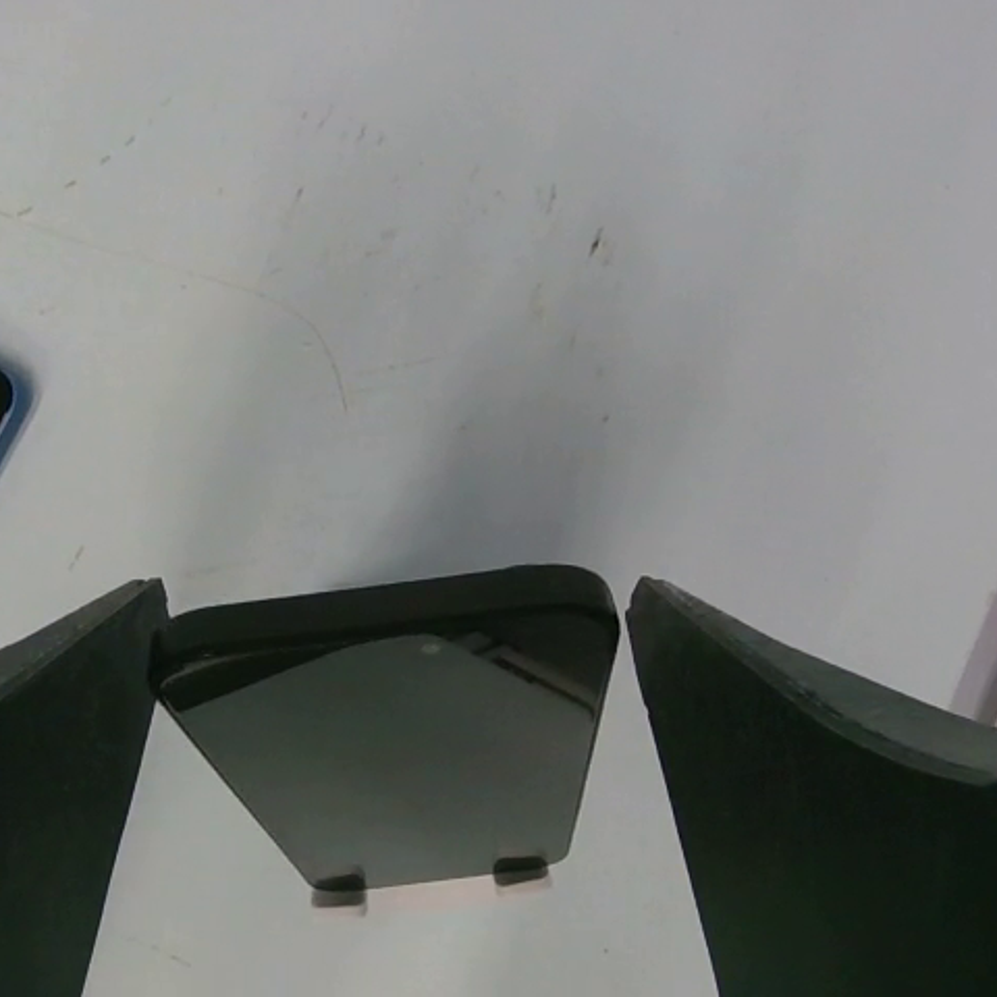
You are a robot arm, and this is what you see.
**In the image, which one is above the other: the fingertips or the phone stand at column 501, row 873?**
The fingertips appear above the phone stand at column 501, row 873 in the image.

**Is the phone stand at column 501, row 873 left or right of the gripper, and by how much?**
I'd say 2.9 centimetres to the right.

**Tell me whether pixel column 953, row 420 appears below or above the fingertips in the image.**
Pixel column 953, row 420 appears above the fingertips in the image.

